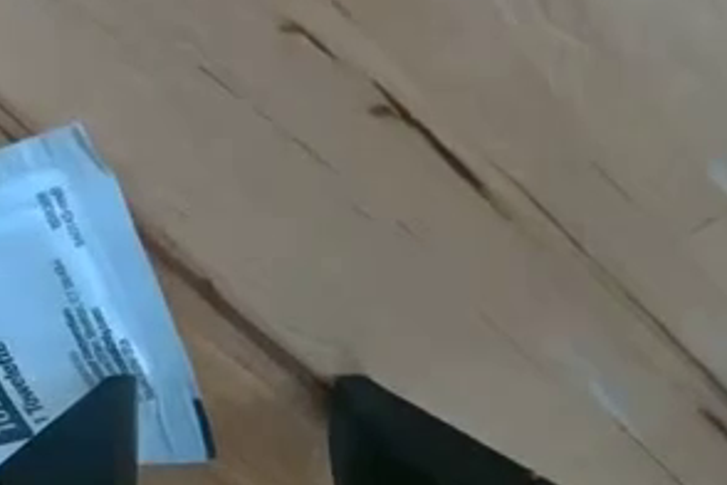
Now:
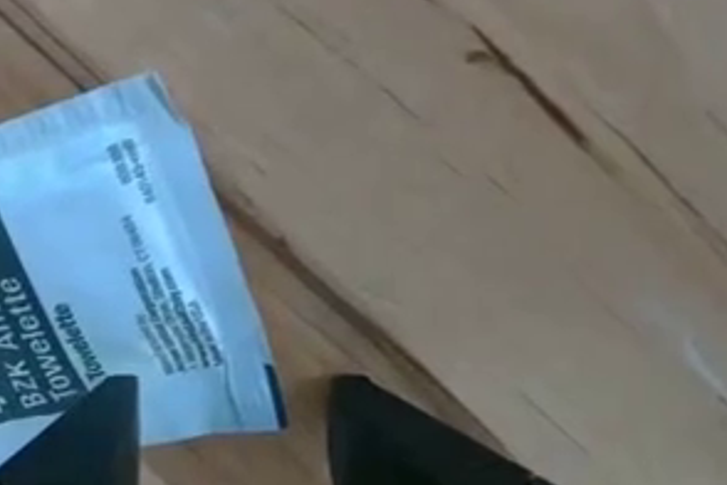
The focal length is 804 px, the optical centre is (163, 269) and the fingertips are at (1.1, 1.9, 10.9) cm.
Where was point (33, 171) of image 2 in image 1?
out of view
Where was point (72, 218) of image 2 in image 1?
[6, 261]
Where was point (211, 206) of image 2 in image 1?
[137, 249]
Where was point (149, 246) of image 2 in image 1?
[79, 287]
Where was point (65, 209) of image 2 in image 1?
out of view
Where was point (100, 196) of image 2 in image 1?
[31, 240]
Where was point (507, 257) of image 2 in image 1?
[417, 296]
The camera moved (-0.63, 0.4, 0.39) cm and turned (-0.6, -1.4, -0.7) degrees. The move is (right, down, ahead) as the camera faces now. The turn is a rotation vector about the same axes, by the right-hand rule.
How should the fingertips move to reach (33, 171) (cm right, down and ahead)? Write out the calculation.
In image 1: out of view, so can't triangulate
Depth ~ 10.2 cm
Right of the camera = (x - centre x) * depth / focal length = (33 - 163) * 10.2 / 804 = -1.6 cm
Down from the camera = (y - centre y) * depth / focal length = (171 - 269) * 10.2 / 804 = -1.2 cm
From the fingertips = (right, down, depth) - fingertips = (-1.6, -1.2, 10.2) - (1.1, 1.9, 10.9) = (-2.7, -3.1, -0.7) cm
Between the fingers? no
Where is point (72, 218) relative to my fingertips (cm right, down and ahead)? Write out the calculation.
In image 1: (6, 261)
Lens distortion: small
Corrected for the turn = (6, 261) rotated by (0.6, 1.4, 0.7) degrees = (26, 251)
Parallax in x = 26 - 72 = -46 px
Pixels from centre = 26 - 163 = -137 px
Depth = (focal length * move right - pixels from centre * move ahead) / parallax = (804 * (-0.63) - (-137) * 0.39) / (-46) = (-506.52 - (-53.43)) / (-46) = -453.09 / (-46) = 9.8 cm
Right of the camera = (x - centre x) * depth / focal length = (72 - 163) * 9.8 / 804 = -1.1 cm
Down from the camera = (y - centre y) * depth / focal length = (218 - 269) * 9.8 / 804 = -0.6 cm
From the fingertips = (right, down, depth) - fingertips = (-1.1, -0.6, 9.8) - (1.1, 1.9, 10.9) = (-2.2, -2.5, -1.1) cm
Between the fingers? no
